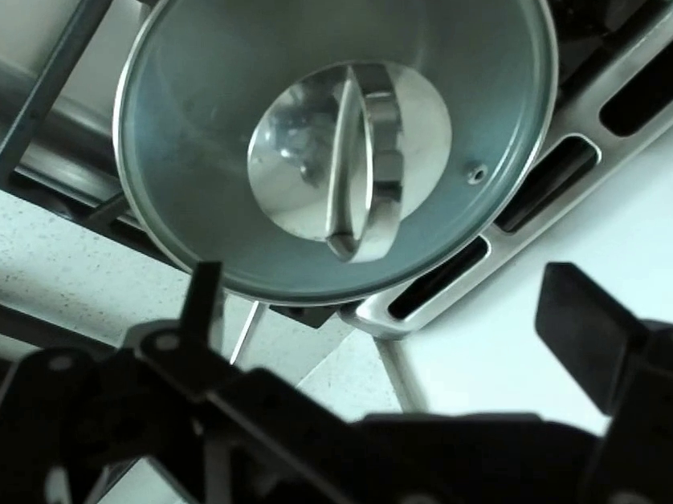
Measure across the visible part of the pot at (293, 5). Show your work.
Actual size ≈ 17.0 cm
Edge pixels: (114, 118), (548, 118)
Size in pixels = 548 − 114 = 434 px
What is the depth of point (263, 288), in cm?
27.6
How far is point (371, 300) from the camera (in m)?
0.432
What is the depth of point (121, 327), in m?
0.469
